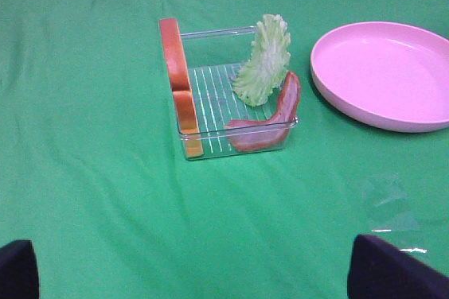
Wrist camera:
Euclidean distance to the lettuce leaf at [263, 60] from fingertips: 16.1 in.
